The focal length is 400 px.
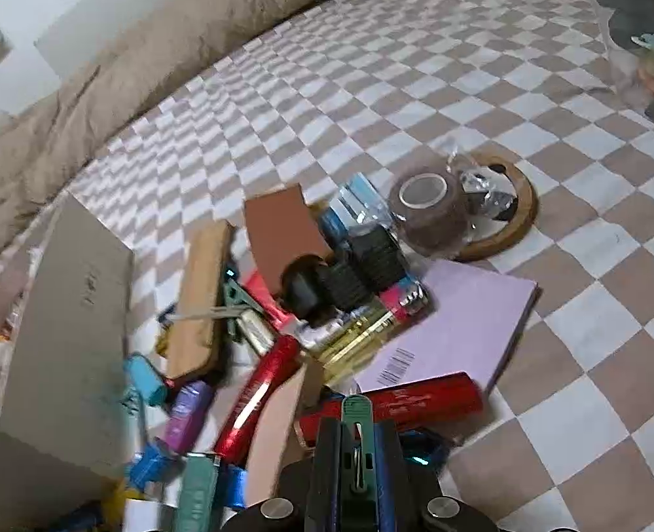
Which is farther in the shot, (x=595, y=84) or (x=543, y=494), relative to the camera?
(x=595, y=84)

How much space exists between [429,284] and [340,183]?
0.148 meters

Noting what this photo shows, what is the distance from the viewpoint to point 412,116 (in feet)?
1.177

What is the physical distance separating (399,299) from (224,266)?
16.4 cm

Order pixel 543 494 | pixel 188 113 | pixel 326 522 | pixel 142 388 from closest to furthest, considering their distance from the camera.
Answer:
pixel 326 522
pixel 543 494
pixel 142 388
pixel 188 113

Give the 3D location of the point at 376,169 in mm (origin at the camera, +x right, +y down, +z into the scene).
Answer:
(40, -81, 330)

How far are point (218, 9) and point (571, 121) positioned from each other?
84.2cm

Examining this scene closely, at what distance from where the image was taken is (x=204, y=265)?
1.077 ft

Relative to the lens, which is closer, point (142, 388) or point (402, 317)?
point (402, 317)

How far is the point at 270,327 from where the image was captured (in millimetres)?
263

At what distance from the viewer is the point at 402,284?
0.225 meters

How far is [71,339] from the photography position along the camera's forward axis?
27.6 cm

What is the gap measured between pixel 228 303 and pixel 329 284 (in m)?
0.093

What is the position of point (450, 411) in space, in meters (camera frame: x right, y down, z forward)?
(0.053, 0.062, 0.161)

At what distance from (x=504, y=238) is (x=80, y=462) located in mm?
308

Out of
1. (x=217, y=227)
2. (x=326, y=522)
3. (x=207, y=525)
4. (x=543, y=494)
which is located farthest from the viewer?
(x=217, y=227)

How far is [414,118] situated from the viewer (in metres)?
0.356

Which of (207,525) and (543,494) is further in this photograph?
(207,525)

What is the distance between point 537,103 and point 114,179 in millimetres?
696

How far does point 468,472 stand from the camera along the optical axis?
15.2 centimetres

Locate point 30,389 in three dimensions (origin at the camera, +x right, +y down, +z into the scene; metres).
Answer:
(-0.201, 0.072, 0.208)

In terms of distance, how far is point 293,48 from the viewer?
2.237 ft

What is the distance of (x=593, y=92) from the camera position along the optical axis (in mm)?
282
